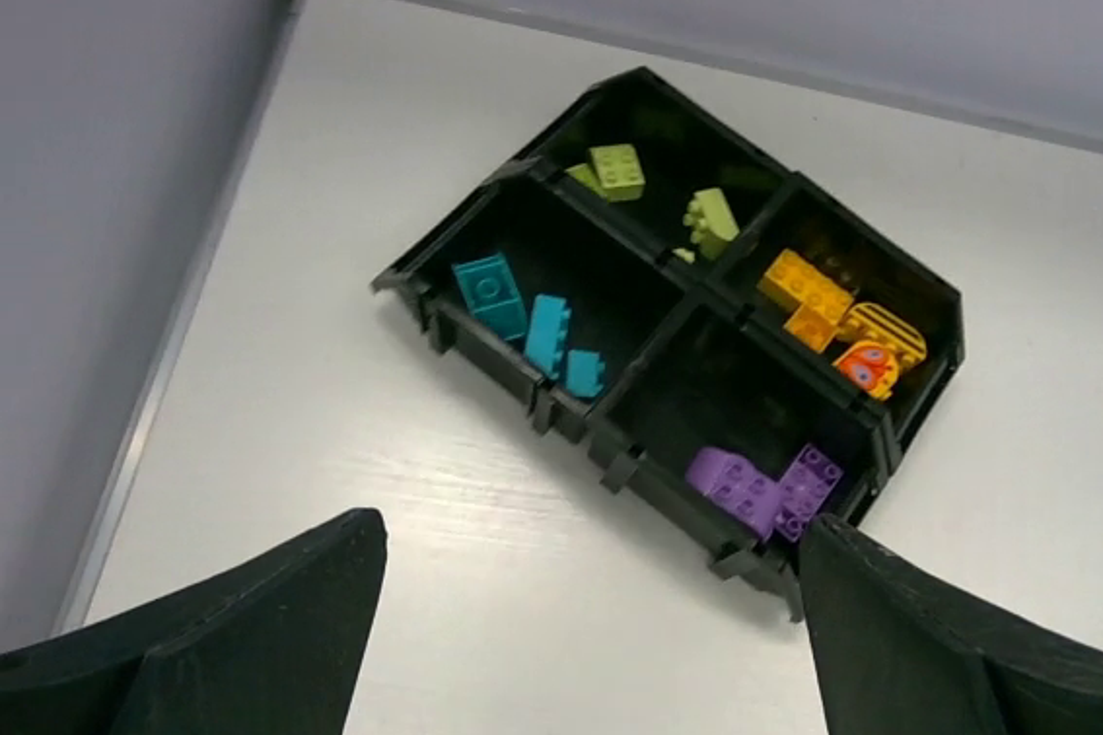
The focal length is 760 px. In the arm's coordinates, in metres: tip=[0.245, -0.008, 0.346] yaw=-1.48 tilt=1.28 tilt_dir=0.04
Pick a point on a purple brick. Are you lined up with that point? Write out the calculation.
Purple brick: at (814, 475)
Spot straight below the gripper: (513, 676)
Error right in the image ≈ 0.190 m
Error up in the image ≈ 0.130 m
Image right, in the arm's axes = (cos(yaw), sin(yaw)) = (cos(-1.48), sin(-1.48)) = (0.091, -0.996)
Image up, in the arm's axes = (-sin(yaw), cos(yaw)) = (0.996, 0.091)
Move = error right × image right + error up × image up = 0.190 × (0.091, -0.996) + 0.130 × (0.996, 0.091) = (0.147, -0.177) m
Goal = tip + move = (0.245, -0.008) + (0.147, -0.177) = (0.392, -0.185) m
Distance to move = √(0.147² + (-0.177)²) = 0.230 m
Lined up (within 0.02 m)? 0.230 ≥ 0.02, so no
